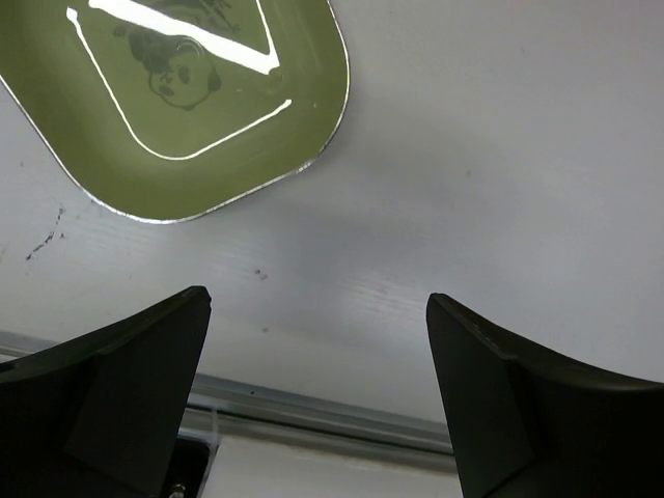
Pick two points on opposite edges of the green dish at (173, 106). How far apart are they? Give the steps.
Actual size ~ 14.2 cm
Edges: (24, 111), (343, 111)
Size in the image = 343 - 24 = 319 px
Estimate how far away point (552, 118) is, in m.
0.243
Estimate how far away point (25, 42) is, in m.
0.185
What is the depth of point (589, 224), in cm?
27.2
